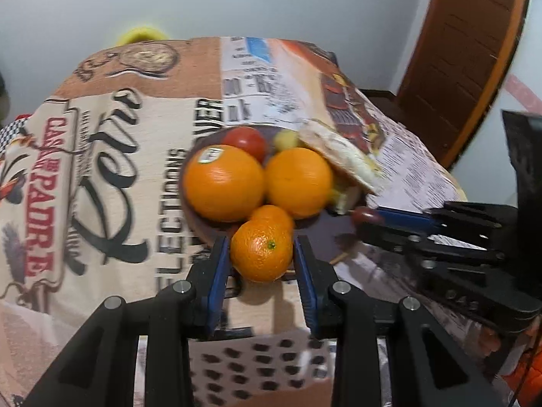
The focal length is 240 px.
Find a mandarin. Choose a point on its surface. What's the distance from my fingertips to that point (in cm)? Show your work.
Where the fingertips would meet: at (262, 243), depth ≈ 13.1 cm
Mandarin: at (261, 252), depth ≈ 14.9 cm
Forward = object depth - fingertip depth = 14.9 - 13.1 = 1.8 cm
Right of the fingertips ≈ -0.1 cm
Down from the fingertips ≈ 1.1 cm
Distance = √(forward² + right² + down²) = √(1.8² + (-0.1)² + 1.1²) = 2.1 cm
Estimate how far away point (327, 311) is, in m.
0.070
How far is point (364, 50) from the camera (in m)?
1.517
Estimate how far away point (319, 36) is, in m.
1.314
